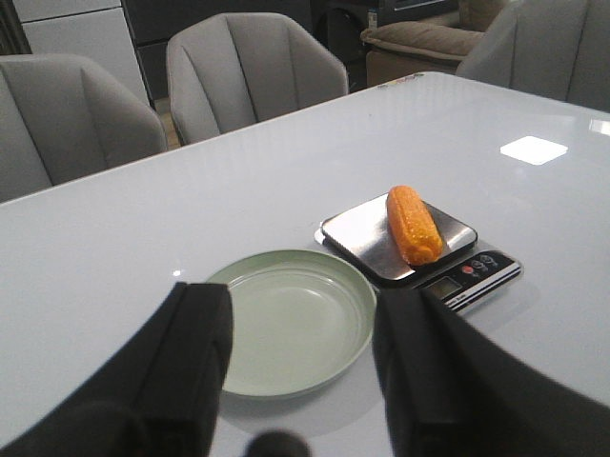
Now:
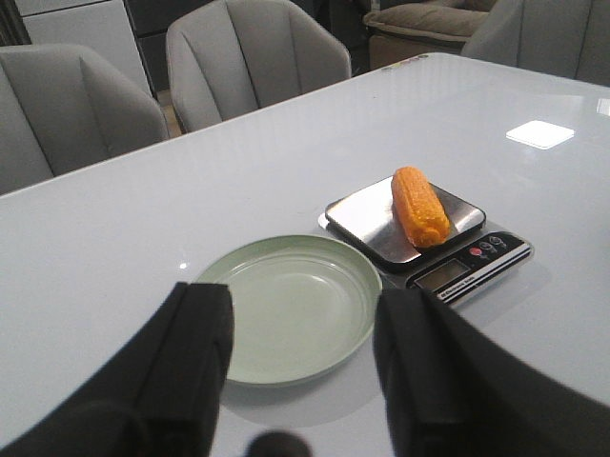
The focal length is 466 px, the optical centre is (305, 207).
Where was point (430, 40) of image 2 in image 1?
[425, 58]
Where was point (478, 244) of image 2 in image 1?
[470, 262]
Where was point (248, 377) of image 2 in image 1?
[245, 389]
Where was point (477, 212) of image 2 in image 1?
[469, 231]
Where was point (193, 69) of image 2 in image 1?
[192, 82]
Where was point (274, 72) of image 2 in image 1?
[273, 86]
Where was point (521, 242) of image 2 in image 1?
[512, 261]
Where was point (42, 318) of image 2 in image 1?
[40, 327]
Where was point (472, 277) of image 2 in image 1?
[464, 295]
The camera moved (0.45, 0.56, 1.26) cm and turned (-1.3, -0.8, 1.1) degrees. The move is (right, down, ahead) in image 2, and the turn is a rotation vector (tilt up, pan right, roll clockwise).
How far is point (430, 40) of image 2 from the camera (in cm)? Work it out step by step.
In image 1: (425, 58)
Lens distortion: small
Without the rotation = (425, 58) rotated by (1.3, 0.8, -1.1) degrees = (430, 43)
Disparity in y = 43 − 40 = 3 px, too small to triangulate
Depth ≈ 172.9 cm
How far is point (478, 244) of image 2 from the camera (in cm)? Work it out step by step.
In image 1: (470, 262)
Lens distortion: small
Without the rotation = (470, 262) rotated by (1.3, 0.8, -1.1) degrees = (478, 248)
Disparity in y = 248 − 244 = 4 px, too small to triangulate
Depth ≈ 49.1 cm
